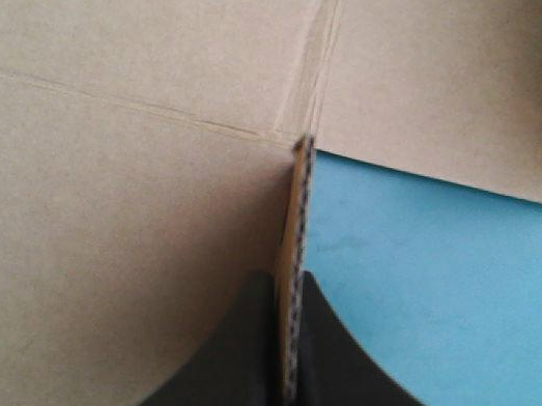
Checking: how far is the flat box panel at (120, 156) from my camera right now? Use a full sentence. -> The range from the camera to the flat box panel at (120, 156) is 16.4 cm.
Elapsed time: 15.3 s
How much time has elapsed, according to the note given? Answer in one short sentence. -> The elapsed time is 15.3 seconds.
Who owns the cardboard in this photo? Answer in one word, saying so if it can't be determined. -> Unknown
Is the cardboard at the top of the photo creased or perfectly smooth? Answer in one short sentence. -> The cardboard is creased.
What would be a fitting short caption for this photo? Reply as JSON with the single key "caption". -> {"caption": "Close-up of brown cardboard beside a blue surface"}
